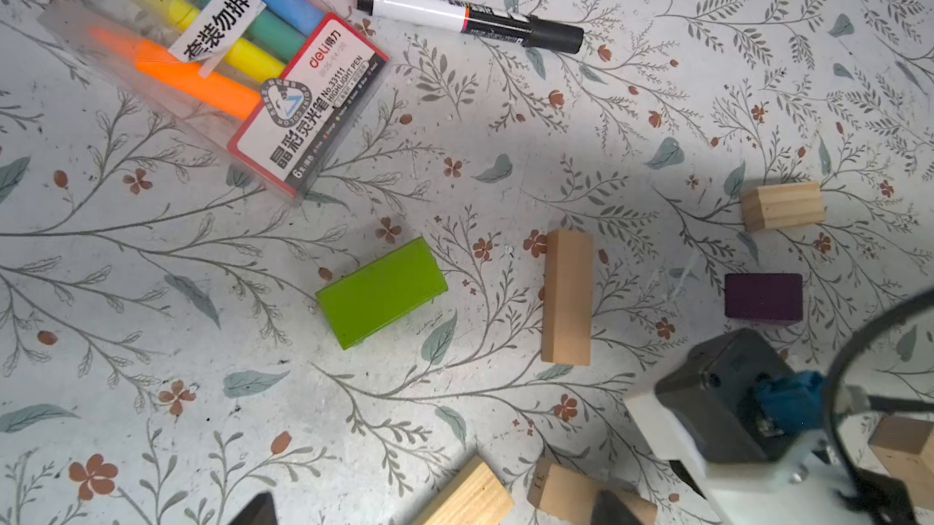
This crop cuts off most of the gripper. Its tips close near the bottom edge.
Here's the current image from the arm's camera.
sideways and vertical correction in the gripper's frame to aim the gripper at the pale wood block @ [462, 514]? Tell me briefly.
Move 17 millimeters right and 114 millimeters down.
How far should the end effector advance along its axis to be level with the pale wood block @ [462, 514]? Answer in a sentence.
The approach-axis offset between the TCP and the pale wood block @ [462, 514] is 83 millimeters.
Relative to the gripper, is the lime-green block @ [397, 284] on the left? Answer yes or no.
Yes
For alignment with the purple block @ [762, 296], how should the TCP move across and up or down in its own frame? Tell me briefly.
Move the gripper 226 millimeters right and 48 millimeters down.
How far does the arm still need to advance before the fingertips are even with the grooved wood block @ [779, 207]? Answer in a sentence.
The along-axis distance from the fingertips to the grooved wood block @ [779, 207] works out to 221 millimeters.
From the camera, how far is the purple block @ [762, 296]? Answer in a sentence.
The z-distance from the camera to the purple block @ [762, 296] is 282 millimeters.
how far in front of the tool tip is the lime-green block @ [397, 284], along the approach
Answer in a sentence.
Counting only the direction the gripper points, the lime-green block @ [397, 284] is ahead of the jaw tips by 125 millimeters.
